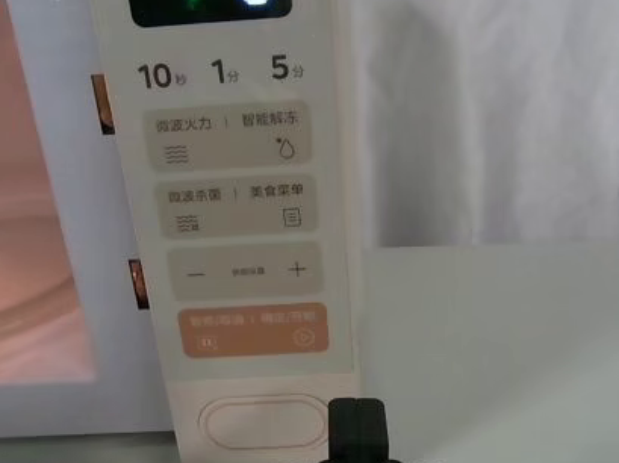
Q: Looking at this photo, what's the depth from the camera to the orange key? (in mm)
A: Looking through the camera, the orange key is about 239 mm away.
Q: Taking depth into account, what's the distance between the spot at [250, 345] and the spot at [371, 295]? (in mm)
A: Straight-line distance, the spot at [250, 345] to the spot at [371, 295]: 202 mm.
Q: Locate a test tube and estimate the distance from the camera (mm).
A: There isn't a test tube in this view.
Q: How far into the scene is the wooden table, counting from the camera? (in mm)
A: This photo doesn't show any wooden table.
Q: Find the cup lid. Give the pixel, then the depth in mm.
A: No cup lid in view, so I can't say.
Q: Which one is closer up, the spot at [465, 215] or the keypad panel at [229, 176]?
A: Comparing how far the spot at [465, 215] and the keypad panel at [229, 176] are from the camera, the nearer is the keypad panel at [229, 176].
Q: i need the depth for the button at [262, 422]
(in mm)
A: The distance between the camera and the button at [262, 422] comes out to 257 mm.
